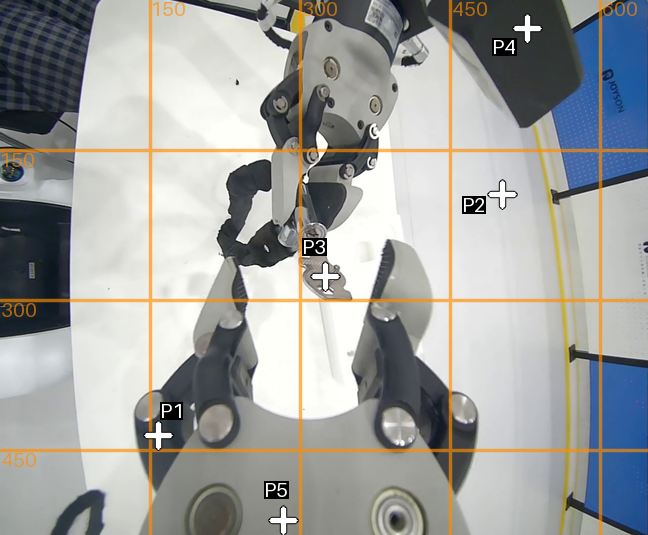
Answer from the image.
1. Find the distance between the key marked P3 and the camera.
Around 137 millimetres.
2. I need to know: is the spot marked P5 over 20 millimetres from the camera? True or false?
true
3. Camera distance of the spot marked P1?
61 millimetres.
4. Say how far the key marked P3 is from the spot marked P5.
Straight line: 103 millimetres.
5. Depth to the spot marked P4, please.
73 millimetres from the camera.
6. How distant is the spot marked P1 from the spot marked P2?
I get 2454 millimetres.
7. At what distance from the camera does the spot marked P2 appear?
The camera is 1868 millimetres from the spot marked P2.
